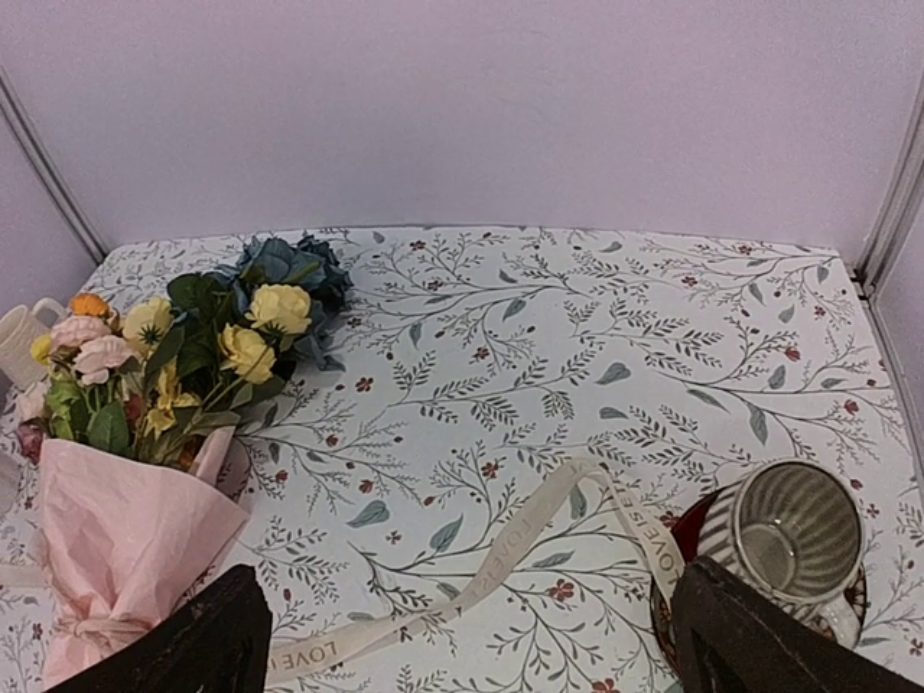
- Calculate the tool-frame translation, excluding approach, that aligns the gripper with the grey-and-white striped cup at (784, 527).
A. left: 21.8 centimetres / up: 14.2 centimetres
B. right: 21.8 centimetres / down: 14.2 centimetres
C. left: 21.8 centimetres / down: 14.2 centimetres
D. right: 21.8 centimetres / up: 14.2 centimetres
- B.
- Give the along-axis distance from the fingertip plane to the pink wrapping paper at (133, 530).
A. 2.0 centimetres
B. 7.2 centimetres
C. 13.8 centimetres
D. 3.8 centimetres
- C.
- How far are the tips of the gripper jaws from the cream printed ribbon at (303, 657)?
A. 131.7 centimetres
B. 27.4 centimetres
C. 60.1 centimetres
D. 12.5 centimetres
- B.
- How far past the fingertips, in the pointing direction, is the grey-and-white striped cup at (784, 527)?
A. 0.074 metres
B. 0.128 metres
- B.
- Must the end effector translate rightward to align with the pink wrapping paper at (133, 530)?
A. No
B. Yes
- A.
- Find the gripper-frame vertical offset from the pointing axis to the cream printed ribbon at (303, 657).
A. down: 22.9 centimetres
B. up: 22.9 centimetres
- A.
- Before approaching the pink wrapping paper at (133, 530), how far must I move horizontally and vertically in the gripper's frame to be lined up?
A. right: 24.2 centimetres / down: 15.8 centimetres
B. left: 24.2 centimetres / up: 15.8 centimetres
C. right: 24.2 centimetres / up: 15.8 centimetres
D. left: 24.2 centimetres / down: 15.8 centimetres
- D.
